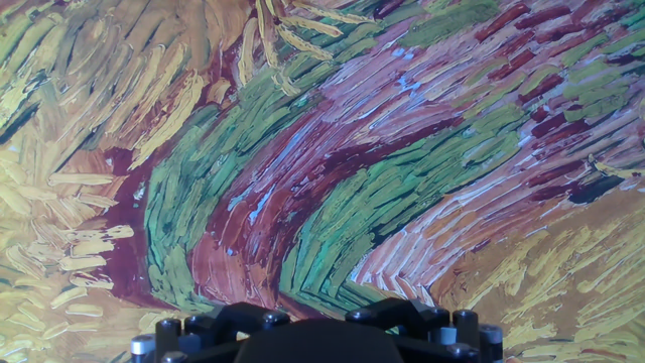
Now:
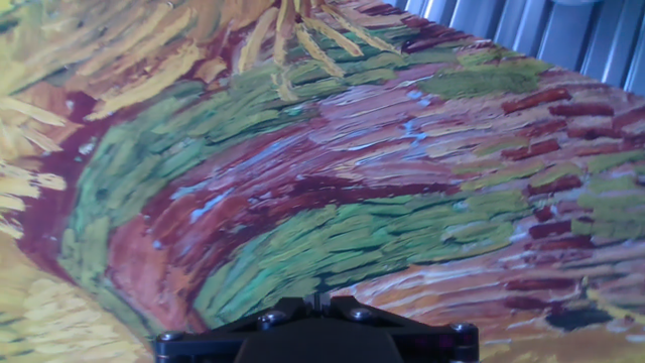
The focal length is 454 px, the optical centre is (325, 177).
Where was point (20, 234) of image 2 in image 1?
[111, 284]
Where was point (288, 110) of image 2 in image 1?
[296, 102]
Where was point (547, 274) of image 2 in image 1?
[558, 163]
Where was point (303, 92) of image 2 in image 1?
[303, 83]
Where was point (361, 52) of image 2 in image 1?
[340, 32]
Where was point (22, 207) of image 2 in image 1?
[104, 261]
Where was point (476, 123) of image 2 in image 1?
[458, 58]
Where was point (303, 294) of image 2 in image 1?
[365, 250]
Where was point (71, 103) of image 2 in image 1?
[110, 160]
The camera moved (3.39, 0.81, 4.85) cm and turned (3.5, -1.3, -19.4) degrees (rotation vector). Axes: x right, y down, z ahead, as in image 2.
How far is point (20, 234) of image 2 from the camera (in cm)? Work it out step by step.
Match in image 1: (111, 284)
Lens distortion: small
Without the rotation = (111, 284) rotated by (-3.5, 1.3, 19.4) degrees = (93, 236)
Shift in x = 93 − 20 = 73 px
Pixels from centre = 93 − 325 = -232 px
Depth = (focal length × move right − pixels from centre × move ahead) / shift = (454 × 3.39 − (-232) × 4.85) / 73 = (1539.06 − (-1125.2)) / 73 = 2664.26 / 73 = 36.5 cm
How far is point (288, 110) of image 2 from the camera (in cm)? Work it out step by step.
Match in image 1: (296, 102)
Lens distortion: small
Without the rotation = (296, 102) rotated by (-3.5, 1.3, 19.4) degrees = (328, 126)
Shift in x = 328 − 288 = 40 px
Pixels from centre = 328 − 325 = 3 px
Depth = (focal length × move right − pixels from centre × move ahead) / shift = (454 × 3.39 − 3 × 4.85) / 40 = (1539.06 − 14.55) / 40 = 1524.51 / 40 = 38.1 cm
